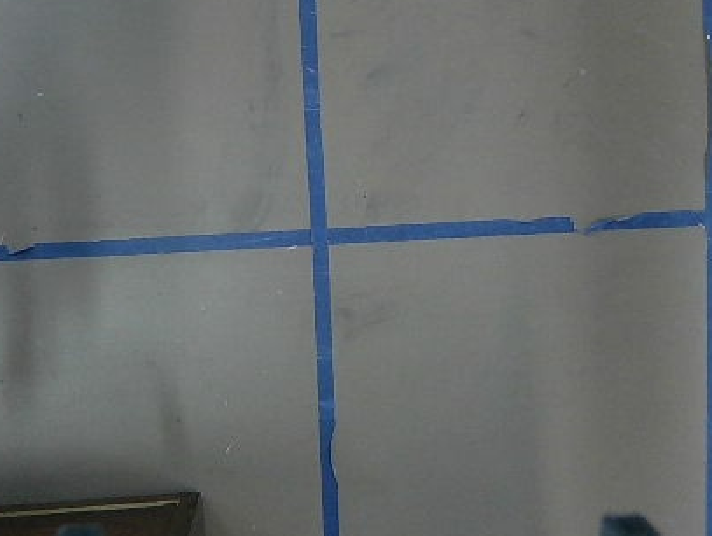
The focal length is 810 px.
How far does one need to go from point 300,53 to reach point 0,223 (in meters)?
0.21

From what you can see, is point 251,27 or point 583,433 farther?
point 583,433

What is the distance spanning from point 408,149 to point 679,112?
0.16 metres

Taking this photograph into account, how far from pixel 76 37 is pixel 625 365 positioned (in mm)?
389

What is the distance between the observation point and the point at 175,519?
47.3 centimetres

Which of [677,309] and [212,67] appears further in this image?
[677,309]

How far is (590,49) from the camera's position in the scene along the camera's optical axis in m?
0.49

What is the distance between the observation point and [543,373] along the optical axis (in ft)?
1.69

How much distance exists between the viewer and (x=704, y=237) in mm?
513

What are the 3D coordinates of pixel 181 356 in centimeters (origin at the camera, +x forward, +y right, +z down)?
(49.6, -10.8, 5.5)

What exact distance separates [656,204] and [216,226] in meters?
0.27

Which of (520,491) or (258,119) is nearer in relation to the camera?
(258,119)

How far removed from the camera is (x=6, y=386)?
48.9 cm

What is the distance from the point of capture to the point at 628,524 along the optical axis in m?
0.14

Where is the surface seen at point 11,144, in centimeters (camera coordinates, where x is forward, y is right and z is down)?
(47.3, -20.8, -7.4)

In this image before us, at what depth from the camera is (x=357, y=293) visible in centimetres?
50.0

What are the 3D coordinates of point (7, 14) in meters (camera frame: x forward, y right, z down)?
(0.464, -0.207, -0.151)

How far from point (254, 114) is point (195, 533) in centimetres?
26.3

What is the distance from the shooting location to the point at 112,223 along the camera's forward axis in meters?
0.48

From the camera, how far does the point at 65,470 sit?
49.7 centimetres

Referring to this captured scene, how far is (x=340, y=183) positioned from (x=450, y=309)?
0.10 meters
